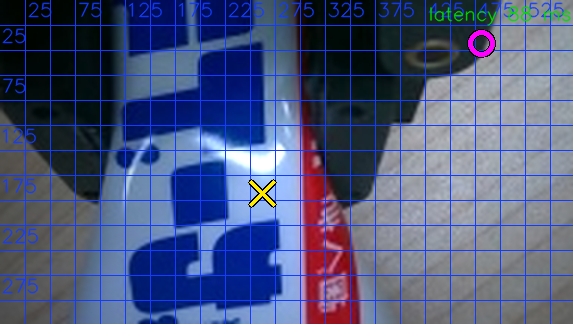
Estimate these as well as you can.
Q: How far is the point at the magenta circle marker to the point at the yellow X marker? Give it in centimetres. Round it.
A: 3 centimeters.
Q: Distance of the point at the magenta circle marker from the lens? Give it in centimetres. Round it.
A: 7 centimeters.
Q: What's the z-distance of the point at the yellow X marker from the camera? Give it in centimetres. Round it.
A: 8 centimeters.
